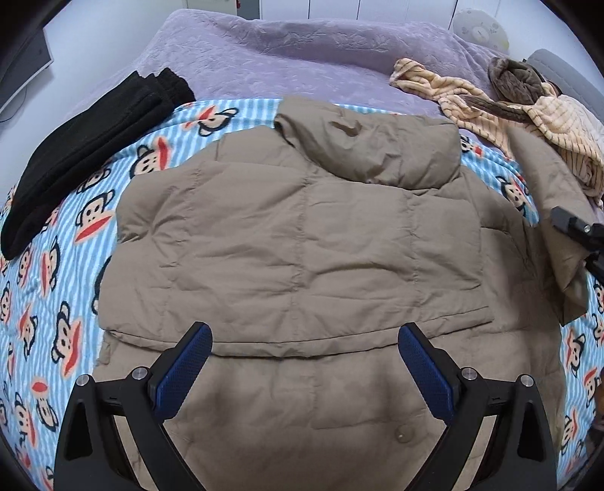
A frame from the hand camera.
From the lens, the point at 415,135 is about 24.3 centimeters away.
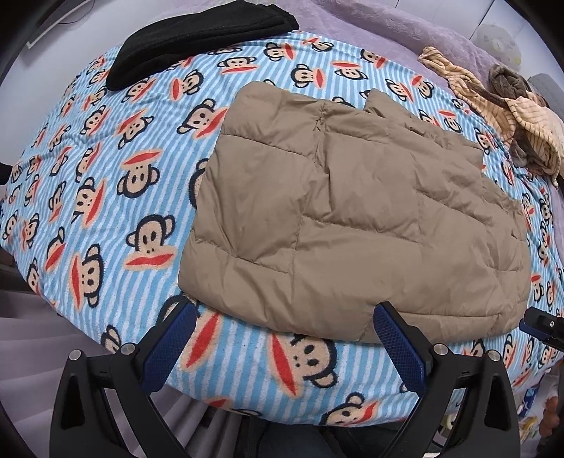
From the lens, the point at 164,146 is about 28.7 centimeters away.
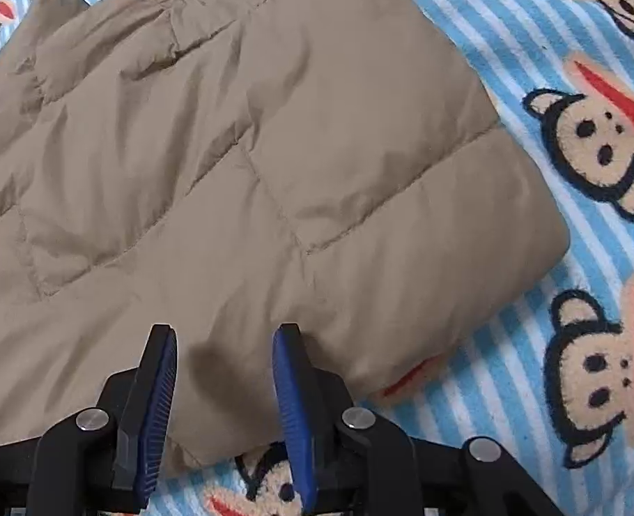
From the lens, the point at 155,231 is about 17.7 centimeters away.
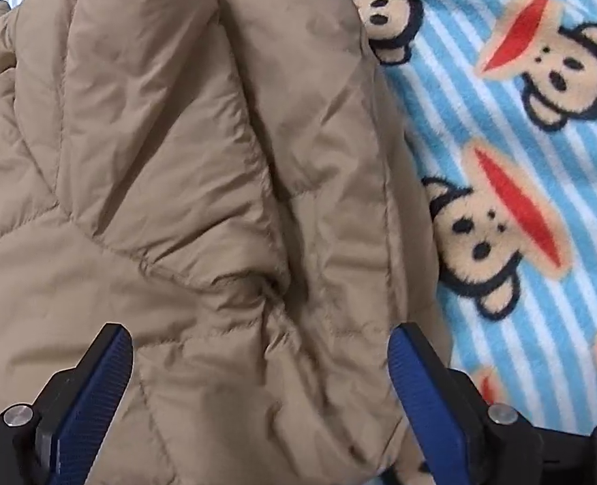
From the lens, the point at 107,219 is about 16.2 centimeters away.
